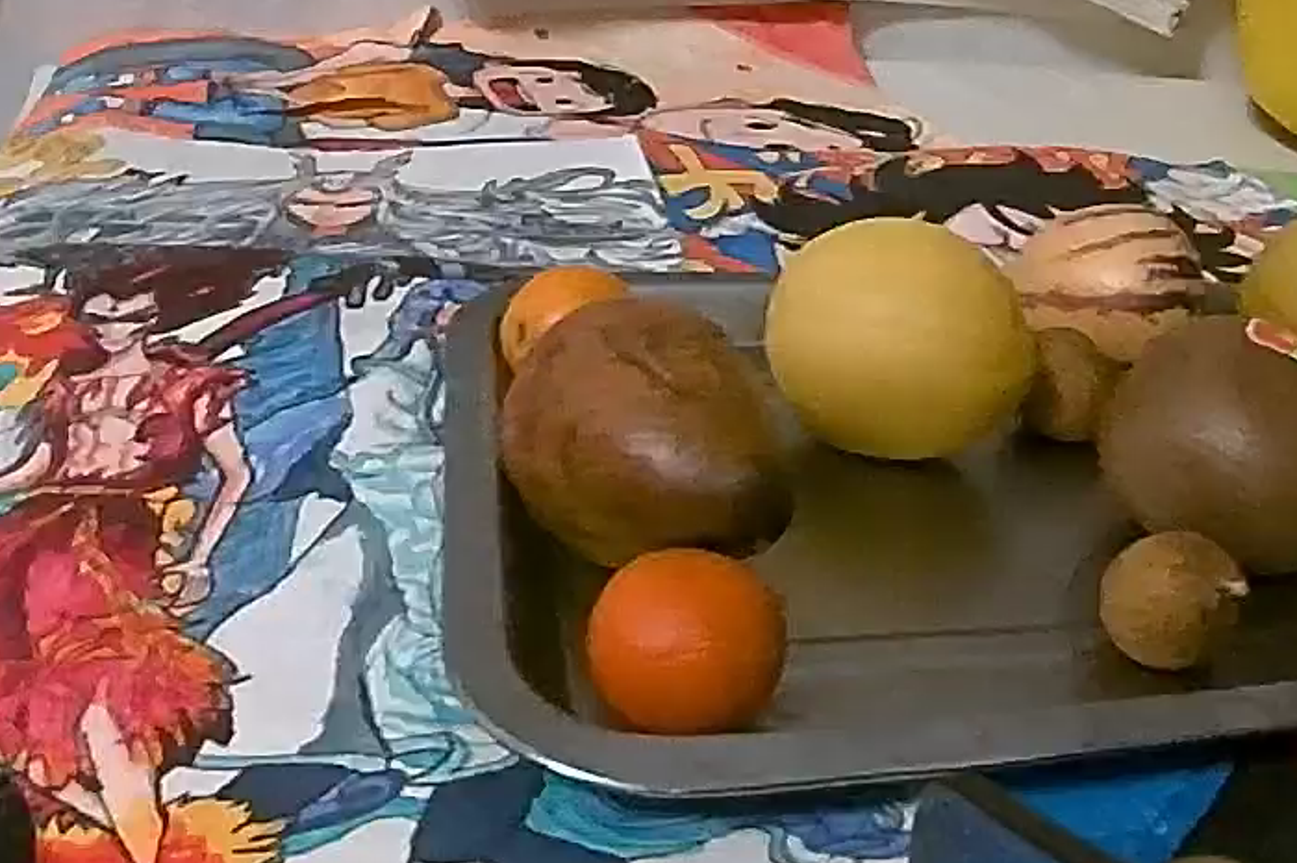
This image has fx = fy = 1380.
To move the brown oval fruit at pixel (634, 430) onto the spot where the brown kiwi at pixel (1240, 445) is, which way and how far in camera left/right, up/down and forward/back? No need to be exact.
126 mm right, 2 mm down, 3 mm forward.
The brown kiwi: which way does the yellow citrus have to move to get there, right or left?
Right.
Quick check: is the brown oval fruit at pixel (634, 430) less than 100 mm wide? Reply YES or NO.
YES.
